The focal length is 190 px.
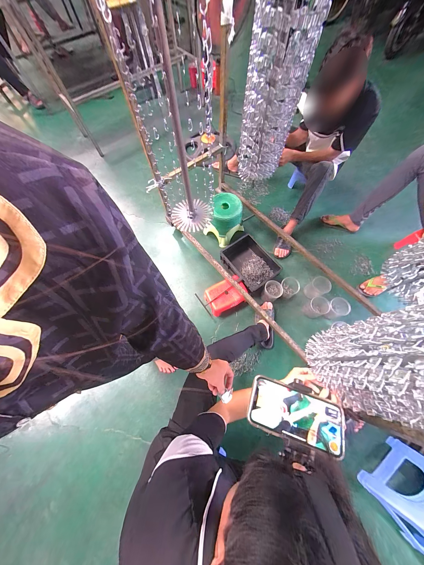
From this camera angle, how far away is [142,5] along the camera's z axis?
41.3 centimetres

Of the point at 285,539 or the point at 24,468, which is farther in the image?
the point at 24,468

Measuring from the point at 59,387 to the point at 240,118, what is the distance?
9.010 feet

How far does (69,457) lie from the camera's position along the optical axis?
994mm

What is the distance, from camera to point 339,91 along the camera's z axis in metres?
1.242

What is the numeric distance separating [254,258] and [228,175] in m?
0.920

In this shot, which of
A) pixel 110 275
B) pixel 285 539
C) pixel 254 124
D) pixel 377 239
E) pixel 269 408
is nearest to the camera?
pixel 110 275

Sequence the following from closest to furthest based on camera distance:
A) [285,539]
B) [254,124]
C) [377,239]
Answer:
[285,539] < [254,124] < [377,239]

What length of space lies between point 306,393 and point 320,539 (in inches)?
6.36

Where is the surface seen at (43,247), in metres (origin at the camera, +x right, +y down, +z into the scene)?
(-0.117, -0.024, 0.132)

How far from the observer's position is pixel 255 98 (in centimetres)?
82.4

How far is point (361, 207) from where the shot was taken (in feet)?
4.444

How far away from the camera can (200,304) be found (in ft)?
4.056

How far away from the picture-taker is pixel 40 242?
130 mm

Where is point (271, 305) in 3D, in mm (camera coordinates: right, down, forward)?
(360, 141, 1159)

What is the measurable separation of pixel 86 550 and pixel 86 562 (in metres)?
0.041

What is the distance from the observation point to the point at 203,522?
1.119ft

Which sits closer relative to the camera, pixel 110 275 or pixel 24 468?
pixel 110 275

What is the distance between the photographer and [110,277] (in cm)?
17.1

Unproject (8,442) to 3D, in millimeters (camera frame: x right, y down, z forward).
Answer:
(-1091, 860, 1022)

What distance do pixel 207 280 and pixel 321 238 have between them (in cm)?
96.9

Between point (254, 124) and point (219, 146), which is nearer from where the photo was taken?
point (254, 124)

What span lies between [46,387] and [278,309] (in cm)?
121.6
